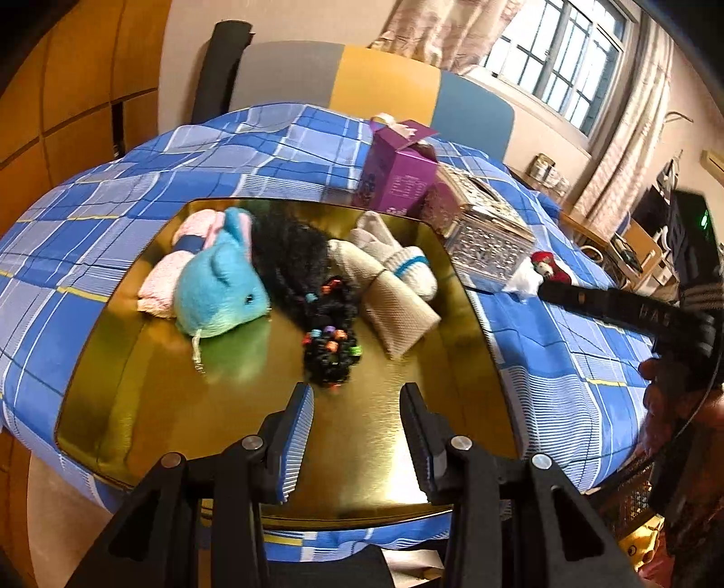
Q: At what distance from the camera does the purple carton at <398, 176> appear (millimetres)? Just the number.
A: 287
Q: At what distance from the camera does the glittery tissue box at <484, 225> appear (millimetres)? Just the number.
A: 257
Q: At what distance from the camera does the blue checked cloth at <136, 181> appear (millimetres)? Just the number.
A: 343
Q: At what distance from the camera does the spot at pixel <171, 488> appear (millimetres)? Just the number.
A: 52
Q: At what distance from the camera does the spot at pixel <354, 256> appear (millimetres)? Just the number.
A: 230
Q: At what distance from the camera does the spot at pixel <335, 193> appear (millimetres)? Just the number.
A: 407
